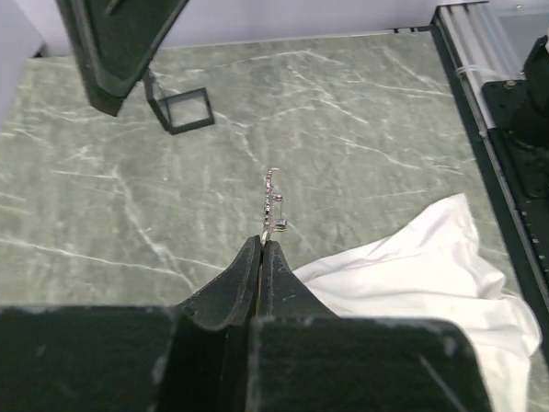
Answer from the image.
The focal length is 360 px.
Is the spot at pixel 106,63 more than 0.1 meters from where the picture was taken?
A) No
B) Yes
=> B
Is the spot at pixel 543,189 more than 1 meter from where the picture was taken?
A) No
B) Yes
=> A
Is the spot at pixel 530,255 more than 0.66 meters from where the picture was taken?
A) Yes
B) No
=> B
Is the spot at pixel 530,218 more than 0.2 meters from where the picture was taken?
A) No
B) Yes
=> B
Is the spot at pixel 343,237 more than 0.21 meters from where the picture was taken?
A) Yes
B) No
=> A
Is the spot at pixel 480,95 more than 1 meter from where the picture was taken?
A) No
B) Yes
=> A
